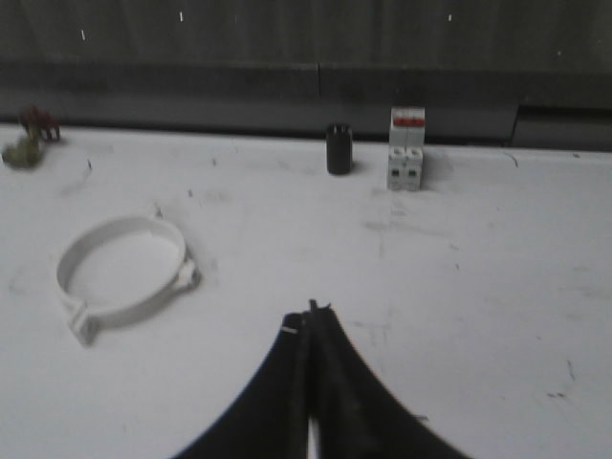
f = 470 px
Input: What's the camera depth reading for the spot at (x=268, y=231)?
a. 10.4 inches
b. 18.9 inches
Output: b.
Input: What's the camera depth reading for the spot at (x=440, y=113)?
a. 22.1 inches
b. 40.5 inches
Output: a.
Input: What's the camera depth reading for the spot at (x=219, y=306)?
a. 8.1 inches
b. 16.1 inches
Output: b.
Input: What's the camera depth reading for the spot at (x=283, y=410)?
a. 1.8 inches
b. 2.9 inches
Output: b.
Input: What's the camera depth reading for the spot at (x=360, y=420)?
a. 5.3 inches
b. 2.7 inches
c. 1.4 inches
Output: b.
